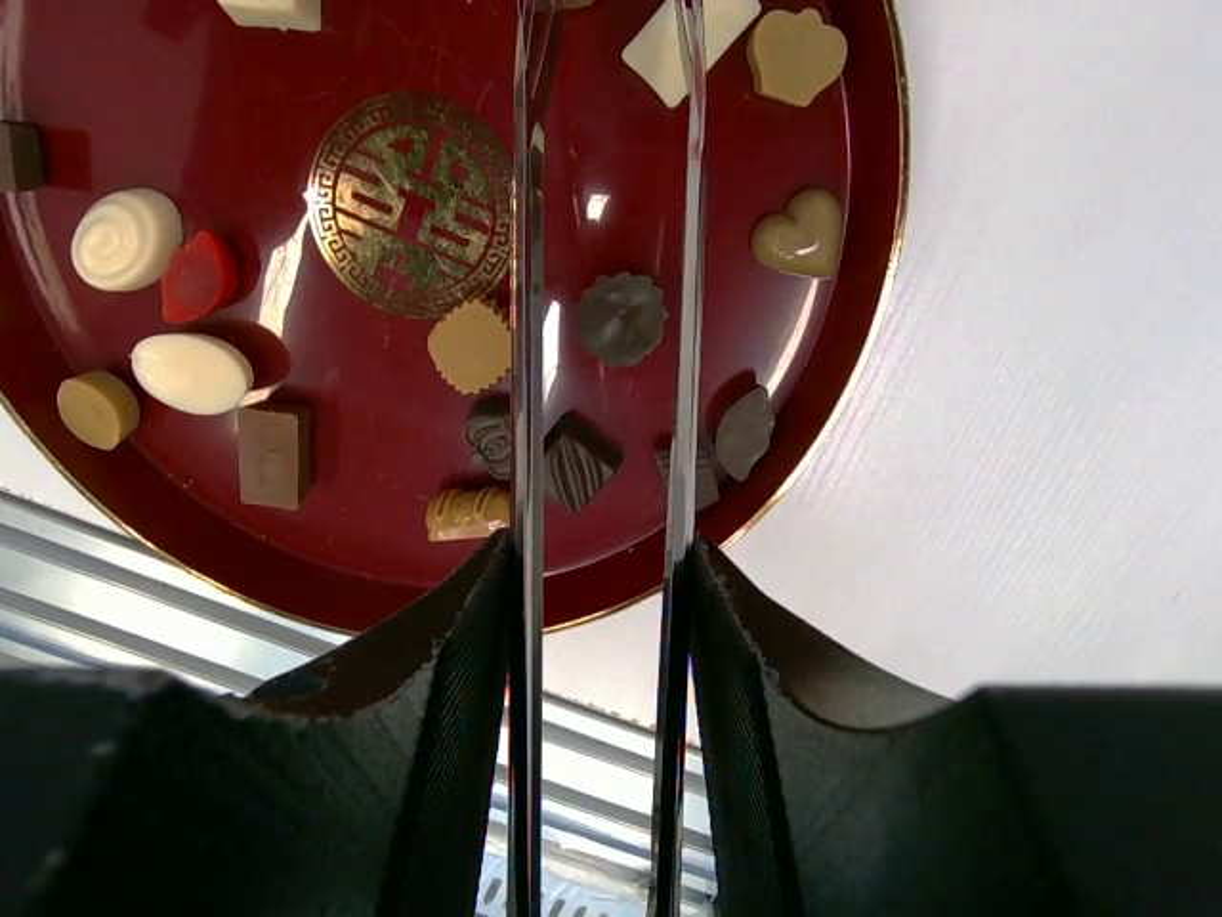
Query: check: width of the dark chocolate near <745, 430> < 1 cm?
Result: no
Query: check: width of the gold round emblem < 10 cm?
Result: yes
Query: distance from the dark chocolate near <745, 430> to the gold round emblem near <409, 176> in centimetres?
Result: 13.7 cm
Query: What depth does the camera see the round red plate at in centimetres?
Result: 23.3 cm
